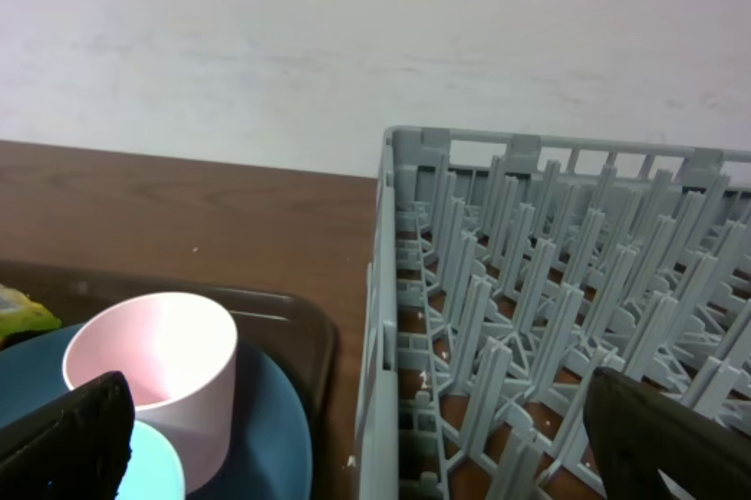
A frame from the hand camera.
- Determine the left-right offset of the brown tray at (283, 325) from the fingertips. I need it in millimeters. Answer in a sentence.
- The lateral move that lines the hand up with the brown tray at (283, 325) is 51 millimeters to the left.
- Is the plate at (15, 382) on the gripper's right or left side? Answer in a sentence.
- To reach the plate at (15, 382), the hand has to go left.
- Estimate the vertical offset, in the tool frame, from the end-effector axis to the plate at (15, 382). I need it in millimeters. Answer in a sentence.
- In the gripper frame, the vertical correction needed to align with the plate at (15, 382) is 105 millimeters down.
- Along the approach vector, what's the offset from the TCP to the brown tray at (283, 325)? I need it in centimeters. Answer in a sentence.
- The fingertips would come level with the brown tray at (283, 325) after a forward move of 22.6 centimeters.
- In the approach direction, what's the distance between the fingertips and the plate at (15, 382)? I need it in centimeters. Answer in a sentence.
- Only counting the approach direction, the plate at (15, 382) is forward of the fingertip plane by 12.3 centimeters.
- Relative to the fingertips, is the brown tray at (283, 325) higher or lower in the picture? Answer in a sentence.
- The brown tray at (283, 325) is higher in the picture.
